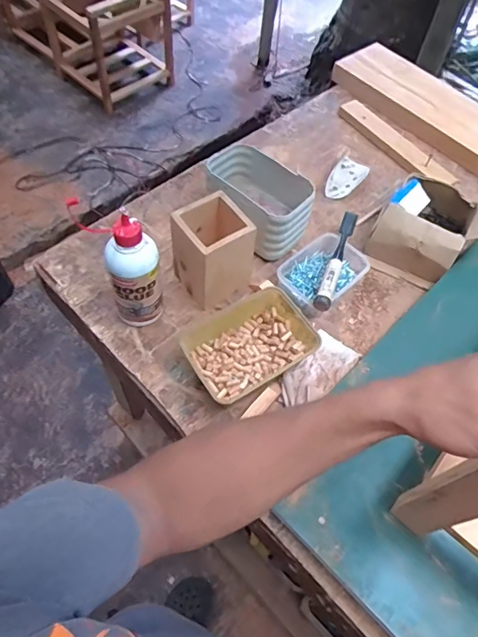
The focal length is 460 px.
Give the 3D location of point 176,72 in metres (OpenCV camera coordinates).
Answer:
(-0.347, -1.367, 2.567)

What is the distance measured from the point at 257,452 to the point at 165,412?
32.4 cm

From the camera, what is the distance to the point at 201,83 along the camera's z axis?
246.3 centimetres

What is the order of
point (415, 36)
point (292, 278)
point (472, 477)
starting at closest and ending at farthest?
point (472, 477) → point (292, 278) → point (415, 36)

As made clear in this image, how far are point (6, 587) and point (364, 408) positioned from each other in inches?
9.17

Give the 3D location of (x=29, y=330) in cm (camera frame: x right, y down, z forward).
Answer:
(-77.3, 4.6, 170.7)

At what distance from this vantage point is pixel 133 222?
57.5cm

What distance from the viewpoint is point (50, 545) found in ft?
0.901

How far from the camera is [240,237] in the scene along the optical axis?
638mm

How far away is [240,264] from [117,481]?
1.298 feet

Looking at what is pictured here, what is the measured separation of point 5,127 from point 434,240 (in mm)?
2169

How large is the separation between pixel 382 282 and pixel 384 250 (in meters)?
0.056

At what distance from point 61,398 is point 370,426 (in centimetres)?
146.7

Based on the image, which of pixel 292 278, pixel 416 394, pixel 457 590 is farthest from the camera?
pixel 292 278

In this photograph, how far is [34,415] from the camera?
159.1 cm

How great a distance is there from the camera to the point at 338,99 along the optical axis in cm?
103.0

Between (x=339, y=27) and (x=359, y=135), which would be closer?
(x=359, y=135)

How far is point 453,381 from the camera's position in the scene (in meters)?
0.300

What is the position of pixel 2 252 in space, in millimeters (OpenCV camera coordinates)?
(-1056, -293, 2061)

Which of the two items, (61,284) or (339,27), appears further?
(339,27)

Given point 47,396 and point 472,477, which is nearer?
point 472,477

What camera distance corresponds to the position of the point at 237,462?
364 millimetres

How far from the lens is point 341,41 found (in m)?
2.195
